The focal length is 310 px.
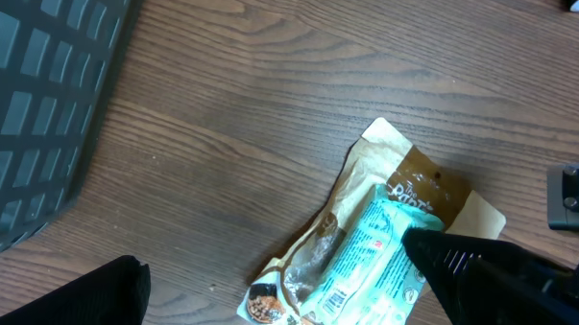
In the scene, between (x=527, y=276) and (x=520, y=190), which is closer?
(x=527, y=276)

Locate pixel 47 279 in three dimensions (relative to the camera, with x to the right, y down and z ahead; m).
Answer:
(-0.240, 0.116, 0.307)

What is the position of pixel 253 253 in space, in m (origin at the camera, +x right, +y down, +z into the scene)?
(-0.035, 0.090, 0.306)

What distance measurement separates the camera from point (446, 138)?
301 millimetres

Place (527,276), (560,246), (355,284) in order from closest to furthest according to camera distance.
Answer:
(527,276) → (355,284) → (560,246)

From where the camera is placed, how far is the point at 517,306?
0.224ft

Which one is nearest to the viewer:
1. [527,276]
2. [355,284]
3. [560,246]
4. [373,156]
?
[527,276]

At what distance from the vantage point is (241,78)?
0.297 meters

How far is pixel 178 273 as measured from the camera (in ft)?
1.007

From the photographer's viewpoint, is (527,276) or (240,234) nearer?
(527,276)

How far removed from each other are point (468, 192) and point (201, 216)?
0.840ft

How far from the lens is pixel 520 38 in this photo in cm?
29.6

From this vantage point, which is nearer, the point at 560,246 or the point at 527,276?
the point at 527,276

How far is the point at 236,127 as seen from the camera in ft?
0.983

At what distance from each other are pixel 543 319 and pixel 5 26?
0.234 metres

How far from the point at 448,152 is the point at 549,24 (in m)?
0.156

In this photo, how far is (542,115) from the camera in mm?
300

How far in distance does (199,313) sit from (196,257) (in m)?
0.058

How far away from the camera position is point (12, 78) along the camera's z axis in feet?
0.550

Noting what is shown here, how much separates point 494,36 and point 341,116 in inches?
6.57

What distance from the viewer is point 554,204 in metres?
0.182

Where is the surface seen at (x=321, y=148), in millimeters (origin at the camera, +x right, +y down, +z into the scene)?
(30, -14, 301)

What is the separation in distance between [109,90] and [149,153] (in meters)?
0.066
